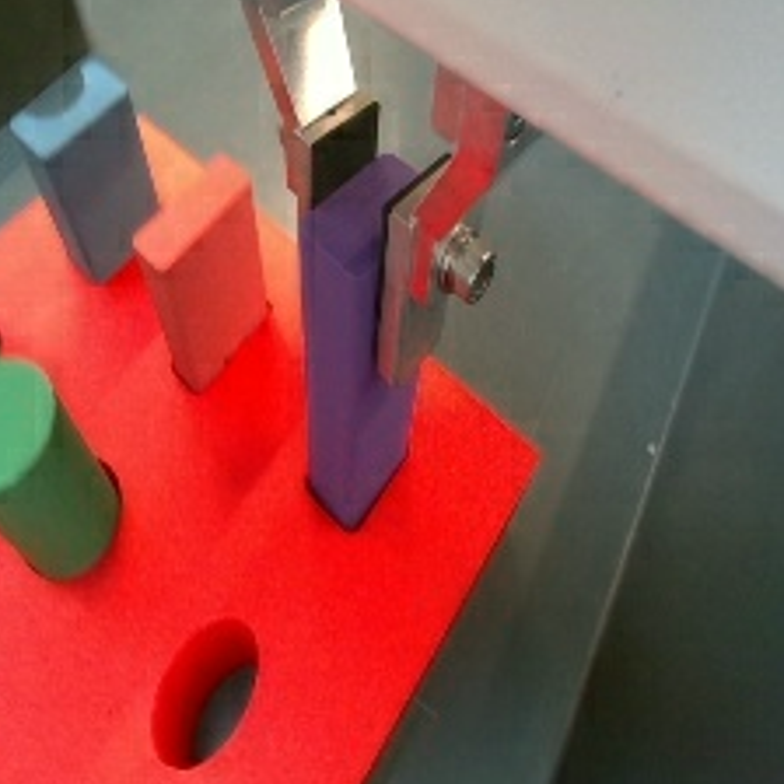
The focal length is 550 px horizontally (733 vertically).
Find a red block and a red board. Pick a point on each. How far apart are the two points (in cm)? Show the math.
Red block: pixel (201, 264), depth ≈ 17.9 cm
Red board: pixel (50, 747), depth ≈ 16.2 cm
Difference across the image ≈ 11.9 cm
Depth difference = 17.9 - 16.2 = 1.7 cm
Distance = √(difference across the image² + depth difference²) = √(11.9² + 1.7²) = 12.0 cm
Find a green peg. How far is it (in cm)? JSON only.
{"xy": [5, 442], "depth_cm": 14.5}
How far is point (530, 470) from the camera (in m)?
0.197
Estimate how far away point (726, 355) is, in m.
0.249
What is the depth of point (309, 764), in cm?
16.0
